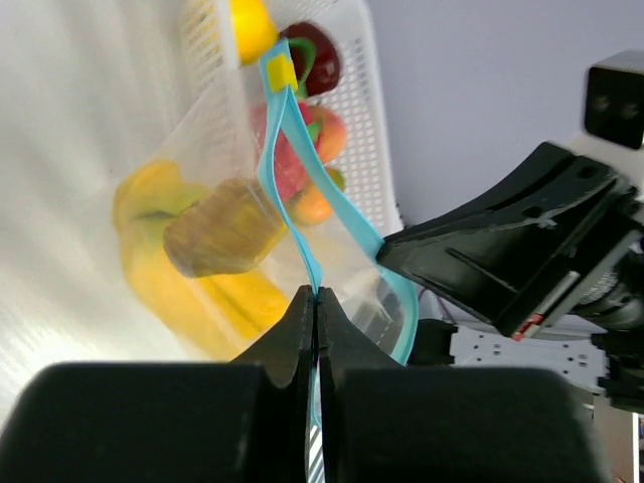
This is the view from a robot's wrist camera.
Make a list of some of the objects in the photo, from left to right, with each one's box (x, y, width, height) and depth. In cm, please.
1. white plastic basket: [0, 0, 399, 421], 31.5 cm
2. yellow lemon: [230, 0, 49, 64], 37.2 cm
3. red apple: [282, 21, 60, 75], 47.0 cm

